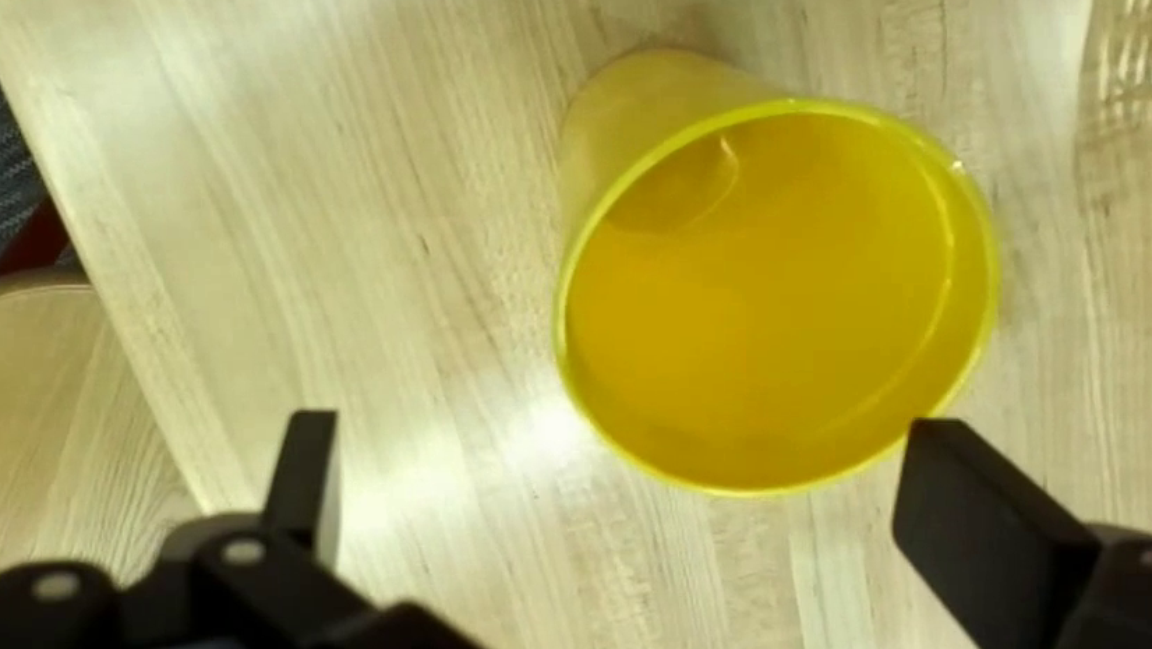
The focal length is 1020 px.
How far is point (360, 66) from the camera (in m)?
0.310
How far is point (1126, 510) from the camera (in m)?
0.369
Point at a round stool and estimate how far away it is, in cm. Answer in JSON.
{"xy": [21, 452], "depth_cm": 74.2}
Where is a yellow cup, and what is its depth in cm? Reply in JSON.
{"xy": [777, 281], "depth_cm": 27.3}
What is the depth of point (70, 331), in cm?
70.0
